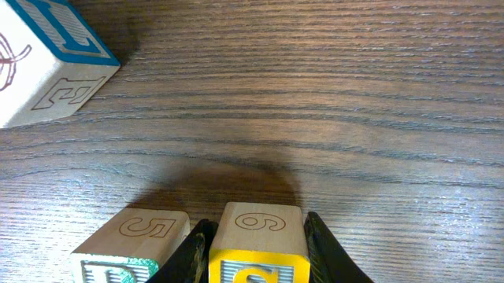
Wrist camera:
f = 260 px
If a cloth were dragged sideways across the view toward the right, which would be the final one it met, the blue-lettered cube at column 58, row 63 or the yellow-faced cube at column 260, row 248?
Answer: The yellow-faced cube
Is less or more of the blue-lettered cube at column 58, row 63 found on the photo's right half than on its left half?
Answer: Less
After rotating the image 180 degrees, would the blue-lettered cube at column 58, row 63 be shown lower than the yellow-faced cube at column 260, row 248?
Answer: Yes
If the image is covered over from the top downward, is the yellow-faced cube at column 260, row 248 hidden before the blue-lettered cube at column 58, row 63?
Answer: No
